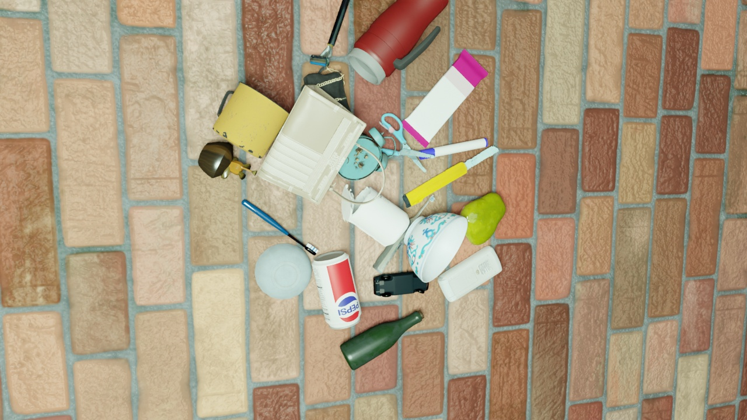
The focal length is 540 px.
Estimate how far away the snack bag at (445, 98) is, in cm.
103.7
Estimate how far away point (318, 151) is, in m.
0.883
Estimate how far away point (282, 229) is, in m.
0.976
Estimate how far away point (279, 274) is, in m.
0.964
